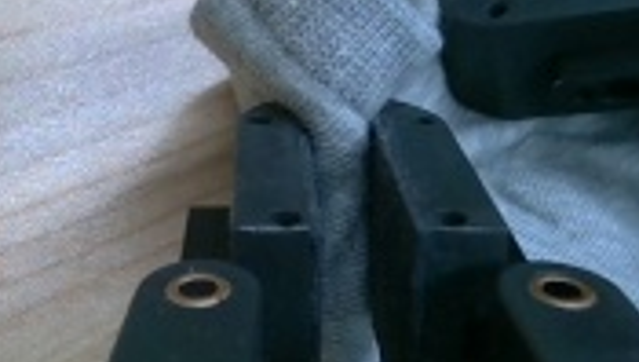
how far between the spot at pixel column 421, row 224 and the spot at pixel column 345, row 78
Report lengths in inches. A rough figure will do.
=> 1
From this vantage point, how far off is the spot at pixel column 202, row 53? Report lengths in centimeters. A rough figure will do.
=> 13
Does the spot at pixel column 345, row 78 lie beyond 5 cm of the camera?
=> Yes
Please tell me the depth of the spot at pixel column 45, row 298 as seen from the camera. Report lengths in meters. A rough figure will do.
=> 0.10
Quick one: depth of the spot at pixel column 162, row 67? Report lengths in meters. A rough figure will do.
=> 0.12
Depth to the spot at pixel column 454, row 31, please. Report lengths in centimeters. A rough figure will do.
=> 10
